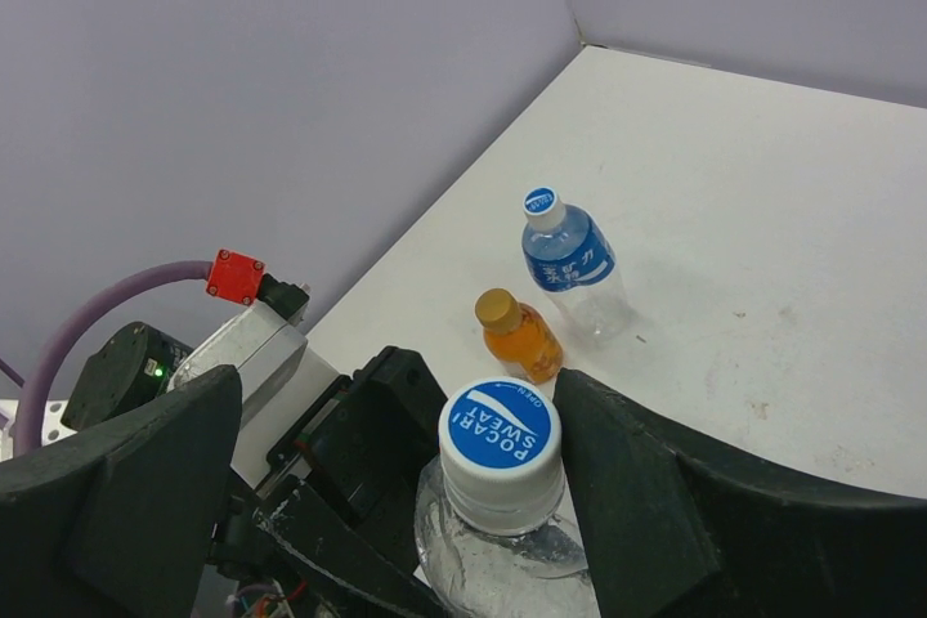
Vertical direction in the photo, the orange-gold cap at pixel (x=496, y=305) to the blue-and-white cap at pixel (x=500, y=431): down.
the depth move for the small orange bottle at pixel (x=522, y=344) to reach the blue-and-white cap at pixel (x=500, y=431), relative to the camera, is closer
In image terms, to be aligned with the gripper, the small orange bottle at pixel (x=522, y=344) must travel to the left.
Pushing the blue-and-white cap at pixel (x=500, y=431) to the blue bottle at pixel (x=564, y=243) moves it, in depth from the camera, farther
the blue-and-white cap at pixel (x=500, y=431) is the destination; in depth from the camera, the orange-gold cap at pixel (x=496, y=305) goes closer
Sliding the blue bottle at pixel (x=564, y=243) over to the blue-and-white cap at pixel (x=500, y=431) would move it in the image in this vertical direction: down.
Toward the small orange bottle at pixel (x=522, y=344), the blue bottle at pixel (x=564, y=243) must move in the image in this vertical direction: down.
